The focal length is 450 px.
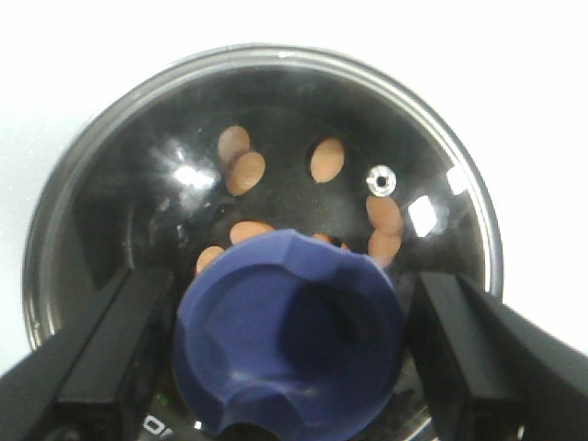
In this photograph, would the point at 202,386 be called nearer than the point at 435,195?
Yes

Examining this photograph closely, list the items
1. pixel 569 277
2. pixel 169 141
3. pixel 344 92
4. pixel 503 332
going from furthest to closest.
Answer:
pixel 569 277, pixel 169 141, pixel 344 92, pixel 503 332

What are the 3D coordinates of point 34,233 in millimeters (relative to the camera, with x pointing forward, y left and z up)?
(154, 88, -11)

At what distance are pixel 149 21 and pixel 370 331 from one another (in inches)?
7.75

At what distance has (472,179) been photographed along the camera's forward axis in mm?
165

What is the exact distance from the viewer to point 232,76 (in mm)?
157

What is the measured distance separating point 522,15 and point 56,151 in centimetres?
26.4

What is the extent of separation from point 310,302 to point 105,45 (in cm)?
18.8

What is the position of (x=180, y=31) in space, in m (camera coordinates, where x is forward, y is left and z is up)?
(0.235, 0.059, 0.087)

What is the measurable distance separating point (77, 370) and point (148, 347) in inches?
0.60

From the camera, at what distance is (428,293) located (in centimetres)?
9.8

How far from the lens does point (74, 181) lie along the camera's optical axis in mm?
156

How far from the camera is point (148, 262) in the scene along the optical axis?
0.229 meters

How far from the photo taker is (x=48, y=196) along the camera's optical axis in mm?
154

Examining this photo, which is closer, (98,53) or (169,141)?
(169,141)

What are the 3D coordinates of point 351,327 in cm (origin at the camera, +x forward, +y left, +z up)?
(11.5, -1.4, -3.2)

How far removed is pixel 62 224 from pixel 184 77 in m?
0.067

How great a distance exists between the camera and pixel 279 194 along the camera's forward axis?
0.809 ft

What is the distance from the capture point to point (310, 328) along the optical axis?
0.117 metres

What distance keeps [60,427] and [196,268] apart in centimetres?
17.8

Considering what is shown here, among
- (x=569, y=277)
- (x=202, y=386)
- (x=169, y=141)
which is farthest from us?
(x=569, y=277)

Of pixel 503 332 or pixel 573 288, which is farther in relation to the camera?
pixel 573 288

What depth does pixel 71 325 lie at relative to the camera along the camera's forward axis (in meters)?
0.082
